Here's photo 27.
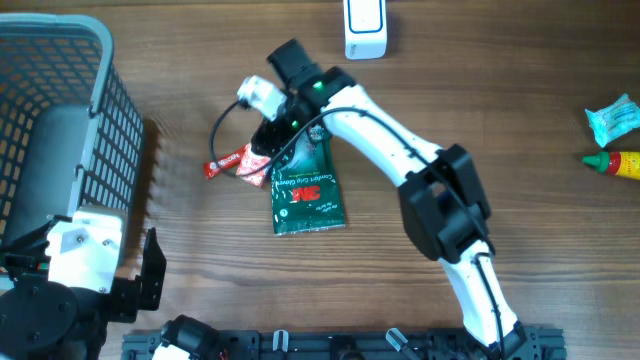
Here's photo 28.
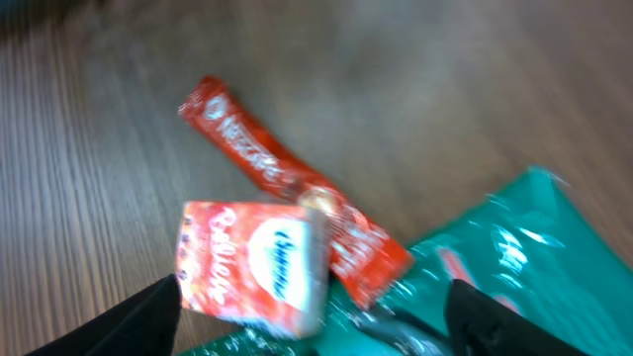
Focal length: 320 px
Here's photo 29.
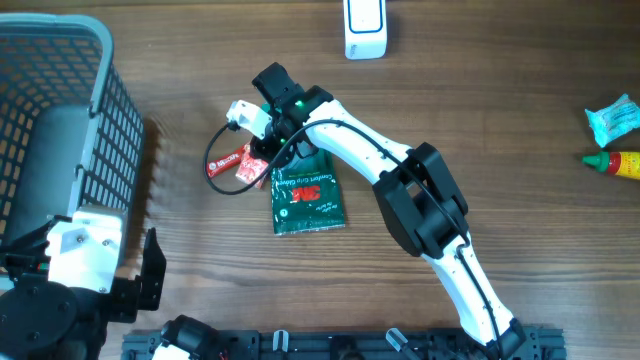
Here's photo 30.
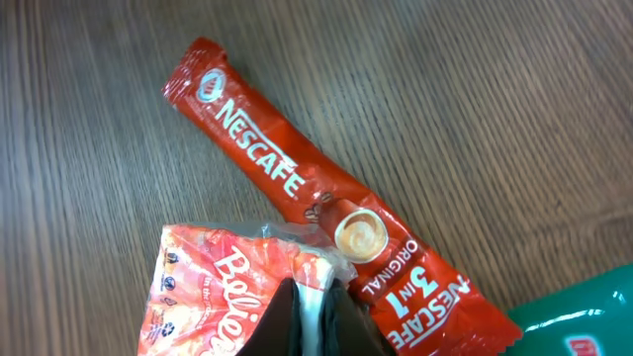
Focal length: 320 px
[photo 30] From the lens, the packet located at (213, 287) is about ten centimetres away.
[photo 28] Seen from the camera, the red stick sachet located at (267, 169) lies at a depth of sixteen centimetres.
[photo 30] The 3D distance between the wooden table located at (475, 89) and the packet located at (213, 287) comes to eleven centimetres.
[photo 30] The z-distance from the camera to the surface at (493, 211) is eleven centimetres.
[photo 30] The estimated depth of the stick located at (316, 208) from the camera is eleven centimetres.
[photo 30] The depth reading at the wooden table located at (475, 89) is eleven centimetres.
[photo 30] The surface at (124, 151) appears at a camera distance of fourteen centimetres.
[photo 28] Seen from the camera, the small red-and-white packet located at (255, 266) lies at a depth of fourteen centimetres.
